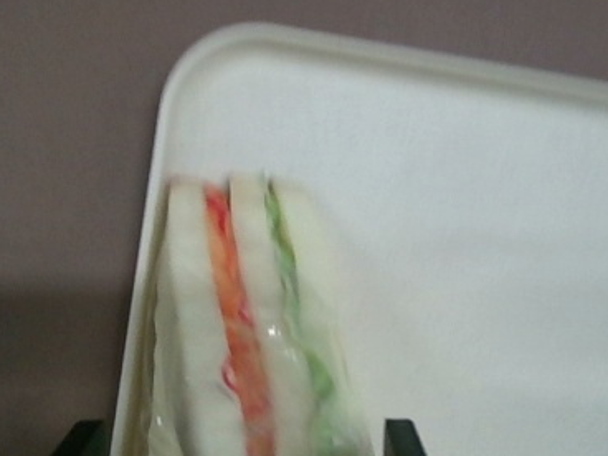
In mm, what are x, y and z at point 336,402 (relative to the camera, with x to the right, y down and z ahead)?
(9, 46, 172)

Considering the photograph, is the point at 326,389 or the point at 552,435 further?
the point at 552,435

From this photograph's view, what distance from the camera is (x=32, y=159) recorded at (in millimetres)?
225

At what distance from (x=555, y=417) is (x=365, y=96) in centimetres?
14.2

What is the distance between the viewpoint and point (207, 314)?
18.6cm

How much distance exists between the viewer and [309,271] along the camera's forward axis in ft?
0.677

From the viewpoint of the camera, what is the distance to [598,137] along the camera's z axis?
9.87 inches

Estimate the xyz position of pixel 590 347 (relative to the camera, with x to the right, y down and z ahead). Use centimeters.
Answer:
(11.2, 4.7, 24.8)

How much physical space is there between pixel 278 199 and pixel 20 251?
0.090m

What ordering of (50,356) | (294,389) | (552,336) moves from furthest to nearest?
(552,336) → (50,356) → (294,389)

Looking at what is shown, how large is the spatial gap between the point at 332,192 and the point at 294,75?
4.6 centimetres

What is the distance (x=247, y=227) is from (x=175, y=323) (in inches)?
1.59

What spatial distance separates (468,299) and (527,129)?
71 mm

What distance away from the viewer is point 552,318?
0.247m

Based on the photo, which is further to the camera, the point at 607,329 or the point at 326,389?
the point at 607,329

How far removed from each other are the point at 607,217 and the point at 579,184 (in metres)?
0.018

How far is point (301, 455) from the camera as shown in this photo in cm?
16.3

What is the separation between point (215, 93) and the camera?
0.232 metres

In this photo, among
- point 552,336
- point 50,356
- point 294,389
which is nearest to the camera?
point 294,389

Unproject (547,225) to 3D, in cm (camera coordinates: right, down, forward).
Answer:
(9.5, -0.1, 24.7)

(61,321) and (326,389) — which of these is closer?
(326,389)

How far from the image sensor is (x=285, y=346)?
179 mm

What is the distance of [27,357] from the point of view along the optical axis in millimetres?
225
